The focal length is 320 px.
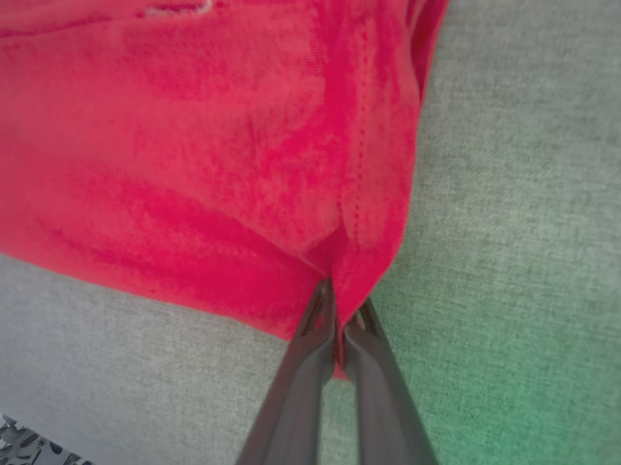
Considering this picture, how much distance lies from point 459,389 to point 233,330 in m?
0.07

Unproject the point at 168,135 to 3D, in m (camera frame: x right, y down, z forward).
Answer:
(-0.046, -0.031, 0.106)

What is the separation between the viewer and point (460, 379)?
0.09 m

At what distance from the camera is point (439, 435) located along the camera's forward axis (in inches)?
3.50

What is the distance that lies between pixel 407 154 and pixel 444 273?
3.4 centimetres

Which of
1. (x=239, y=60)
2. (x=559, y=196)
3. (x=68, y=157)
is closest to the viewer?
(x=559, y=196)

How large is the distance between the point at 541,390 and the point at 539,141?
0.07 m

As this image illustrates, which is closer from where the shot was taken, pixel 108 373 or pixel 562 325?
pixel 562 325

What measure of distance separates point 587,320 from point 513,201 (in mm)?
36

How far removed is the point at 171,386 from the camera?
0.399 feet

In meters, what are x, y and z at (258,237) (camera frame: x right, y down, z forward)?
(-0.016, 0.001, 0.100)

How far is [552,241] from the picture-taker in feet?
0.25

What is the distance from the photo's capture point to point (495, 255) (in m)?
0.08

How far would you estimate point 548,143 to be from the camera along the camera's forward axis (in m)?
0.07

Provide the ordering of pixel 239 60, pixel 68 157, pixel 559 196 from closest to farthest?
pixel 559 196, pixel 239 60, pixel 68 157

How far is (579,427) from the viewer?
77 mm

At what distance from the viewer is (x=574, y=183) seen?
7.3 centimetres

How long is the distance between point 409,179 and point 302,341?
0.05 meters

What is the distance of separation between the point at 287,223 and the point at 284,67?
1.74 inches

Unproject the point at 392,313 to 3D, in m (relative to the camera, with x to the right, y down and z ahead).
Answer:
(0.023, 0.023, 0.090)

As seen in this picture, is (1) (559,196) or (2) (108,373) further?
(2) (108,373)

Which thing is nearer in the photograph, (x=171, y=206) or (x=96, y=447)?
(x=171, y=206)

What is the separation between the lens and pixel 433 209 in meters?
0.08
